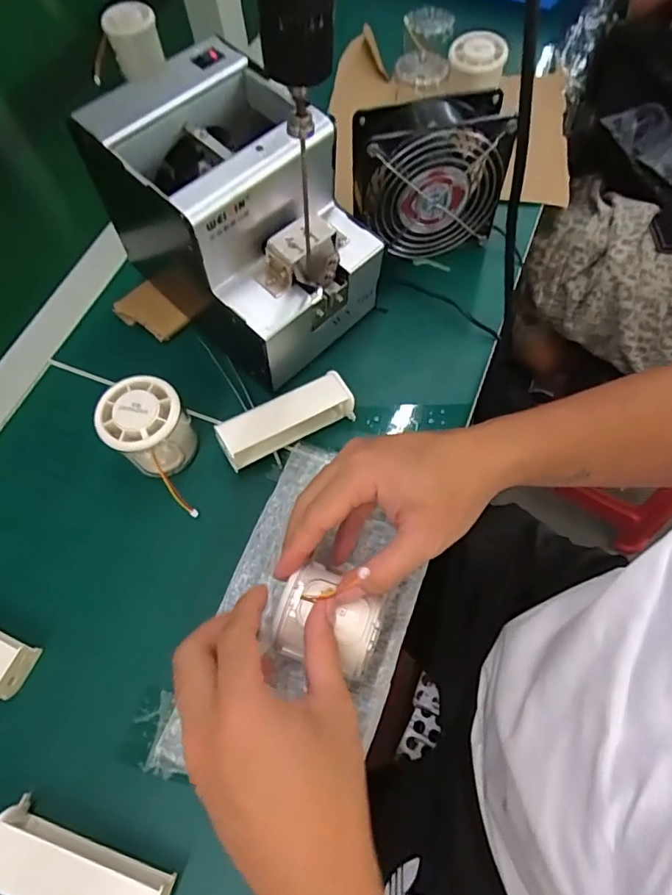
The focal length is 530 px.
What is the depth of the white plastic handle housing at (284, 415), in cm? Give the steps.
Edges: (223, 452), (351, 392)
Actual size: about 10.7 cm
Size in the image = sqrt((351 - 223)^2 + (452 - 392)^2) = 141 px
Depth = focal length * actual size / size in the image = 530 * 10.7 / 141 = 40.2 cm
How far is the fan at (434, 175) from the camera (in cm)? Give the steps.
Edges: (433, 96), (432, 257)
Actual size: about 13.4 cm
Size in the image = sqrt((433 - 432)^2 + (257 - 96)^2) = 161 px
Depth = focal length * actual size / size in the image = 530 * 13.4 / 161 = 44.1 cm
